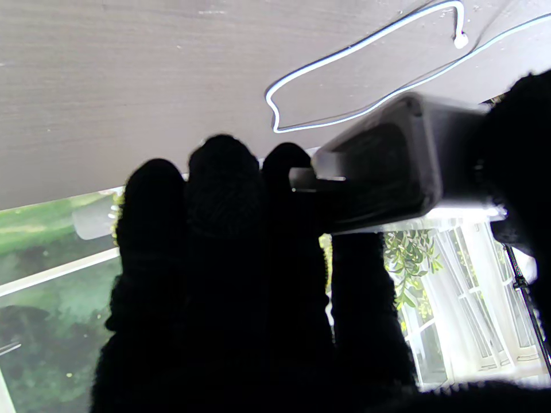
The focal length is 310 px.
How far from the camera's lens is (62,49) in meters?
0.128

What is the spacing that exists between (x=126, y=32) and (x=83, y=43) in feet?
0.061

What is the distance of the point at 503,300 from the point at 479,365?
26.3 centimetres

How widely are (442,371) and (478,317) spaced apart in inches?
9.39

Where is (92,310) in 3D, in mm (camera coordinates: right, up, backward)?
(-242, -137, -408)

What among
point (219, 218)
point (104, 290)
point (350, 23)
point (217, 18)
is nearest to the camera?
point (219, 218)

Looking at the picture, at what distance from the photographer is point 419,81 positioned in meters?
0.377

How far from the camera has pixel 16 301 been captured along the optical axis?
1.180 ft

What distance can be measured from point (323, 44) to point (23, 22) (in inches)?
6.24

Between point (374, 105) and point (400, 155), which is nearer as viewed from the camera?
point (400, 155)

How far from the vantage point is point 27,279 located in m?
0.369

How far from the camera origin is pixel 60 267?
1.283ft

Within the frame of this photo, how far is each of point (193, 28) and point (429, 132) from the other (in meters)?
0.121

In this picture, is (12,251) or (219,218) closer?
(219,218)

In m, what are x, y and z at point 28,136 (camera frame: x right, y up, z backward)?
(-0.153, 0.044, -0.189)

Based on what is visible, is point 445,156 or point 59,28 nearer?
point 445,156

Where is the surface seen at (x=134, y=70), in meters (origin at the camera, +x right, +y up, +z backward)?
(-0.073, 0.071, -0.160)

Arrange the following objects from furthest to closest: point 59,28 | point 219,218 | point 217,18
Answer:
point 217,18 > point 59,28 > point 219,218

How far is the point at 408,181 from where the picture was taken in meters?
0.074

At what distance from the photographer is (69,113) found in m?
0.181

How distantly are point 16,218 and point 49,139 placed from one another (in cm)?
23.8

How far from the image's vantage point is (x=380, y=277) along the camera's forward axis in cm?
11.7

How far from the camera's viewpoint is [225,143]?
0.241 ft
